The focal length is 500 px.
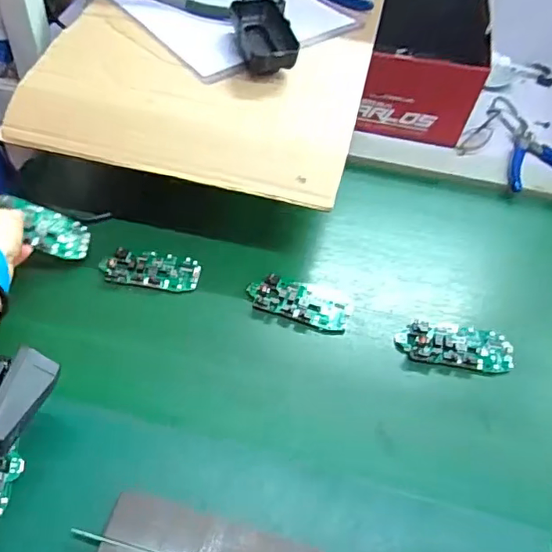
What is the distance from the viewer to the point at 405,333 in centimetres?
47.4

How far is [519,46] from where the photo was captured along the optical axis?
1154mm

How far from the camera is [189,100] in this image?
1.737 ft

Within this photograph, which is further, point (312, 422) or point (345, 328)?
point (345, 328)

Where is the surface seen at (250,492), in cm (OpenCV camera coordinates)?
(-1.8, 16.3, 35.3)

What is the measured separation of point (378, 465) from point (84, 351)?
26.4cm

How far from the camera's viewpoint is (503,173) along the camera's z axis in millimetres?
639

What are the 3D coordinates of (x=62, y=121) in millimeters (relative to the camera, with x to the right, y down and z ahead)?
(-212, -149, 501)

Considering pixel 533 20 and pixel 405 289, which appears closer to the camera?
pixel 405 289

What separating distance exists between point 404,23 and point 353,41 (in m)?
0.240

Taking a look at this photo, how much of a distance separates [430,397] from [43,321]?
343 mm

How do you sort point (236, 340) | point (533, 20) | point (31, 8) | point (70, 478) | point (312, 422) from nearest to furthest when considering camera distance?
point (70, 478), point (312, 422), point (236, 340), point (31, 8), point (533, 20)

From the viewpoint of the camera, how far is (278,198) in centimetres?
47.6

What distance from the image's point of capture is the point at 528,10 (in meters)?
1.150

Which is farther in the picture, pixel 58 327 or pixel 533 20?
pixel 533 20

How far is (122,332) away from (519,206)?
0.461 metres

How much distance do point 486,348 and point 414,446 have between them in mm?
122

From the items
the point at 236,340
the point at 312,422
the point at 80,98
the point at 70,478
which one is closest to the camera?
the point at 70,478

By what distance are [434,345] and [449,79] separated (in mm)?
325

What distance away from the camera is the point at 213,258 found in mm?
512

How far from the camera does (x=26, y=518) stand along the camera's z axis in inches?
12.20

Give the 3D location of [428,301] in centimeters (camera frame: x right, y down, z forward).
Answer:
(14.5, 2.9, 51.3)

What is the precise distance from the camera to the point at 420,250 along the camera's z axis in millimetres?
560
